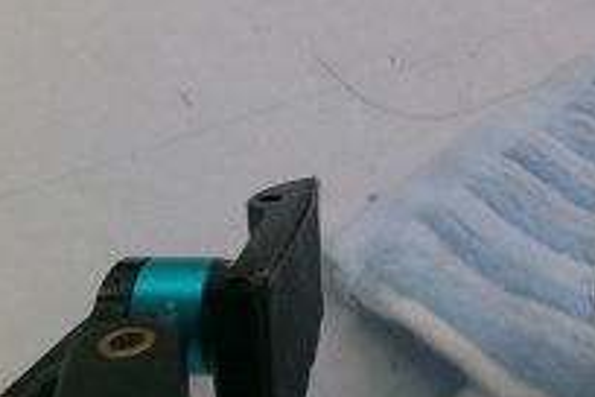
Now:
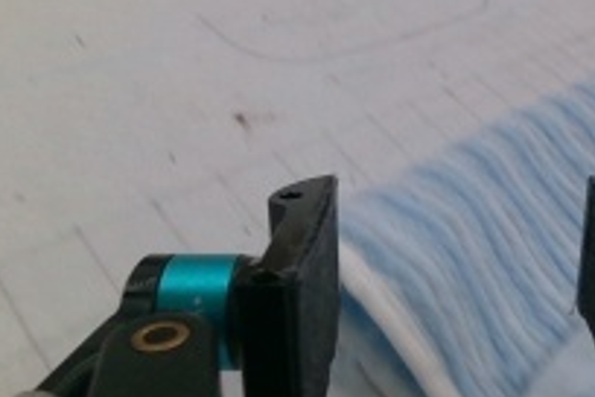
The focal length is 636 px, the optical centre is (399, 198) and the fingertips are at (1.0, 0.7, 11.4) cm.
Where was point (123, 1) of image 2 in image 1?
[234, 43]
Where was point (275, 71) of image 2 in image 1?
[410, 132]
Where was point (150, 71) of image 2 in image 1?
[267, 138]
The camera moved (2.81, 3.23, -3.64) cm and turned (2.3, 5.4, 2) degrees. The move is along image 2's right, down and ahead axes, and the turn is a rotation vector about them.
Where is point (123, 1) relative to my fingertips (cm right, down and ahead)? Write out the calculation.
Same point in image 1: (234, 43)
Lens distortion: small
Without the rotation = (234, 43) rotated by (-2.3, -5.4, -2) degrees = (165, 73)
Parallax in y = 73 - 1 = 72 px
Pixels from centre = 73 - 198 = -125 px
Depth = (focal length * move down - pixels from centre * move ahead) / parallax = (636 * 3.23 - (-125) * (-3.64)) / 72 = (2054.28 - 455) / 72 = 1599.28 / 72 = 22.2 cm
Right of the camera = (x - centre x) * depth / focal length = (123 - 399) * 22.2 / 636 = -9.6 cm
Down from the camera = (y - centre y) * depth / focal length = (1 - 198) * 22.2 / 636 = -6.9 cm
From the fingertips = (right, down, depth) - fingertips = (-9.6, -6.9, 22.2) - (1.0, 0.7, 11.4) = (-10.6, -7.6, 10.8) cm
Between the fingers? no
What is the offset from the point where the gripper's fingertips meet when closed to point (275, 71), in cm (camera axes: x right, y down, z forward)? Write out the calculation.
Same point in image 1: (410, 132)
Lens distortion: small
Without the rotation = (410, 132) rotated by (-2.3, -5.4, -2) degrees = (348, 158)
Parallax in y = 158 - 71 = 87 px
Pixels from centre = 158 - 198 = -40 px
Depth = (focal length * move down - pixels from centre * move ahead) / parallax = (636 * 3.23 - (-40) * (-3.64)) / 87 = (2054.28 - 145.6) / 87 = 1908.68 / 87 = 21.9 cm
Right of the camera = (x - centre x) * depth / focal length = (275 - 399) * 21.9 / 636 = -4.3 cm
Down from the camera = (y - centre y) * depth / focal length = (71 - 198) * 21.9 / 636 = -4.4 cm
From the fingertips = (right, down, depth) - fingertips = (-4.3, -4.4, 21.9) - (1.0, 0.7, 11.4) = (-5.3, -5.1, 10.5) cm
Between the fingers? no
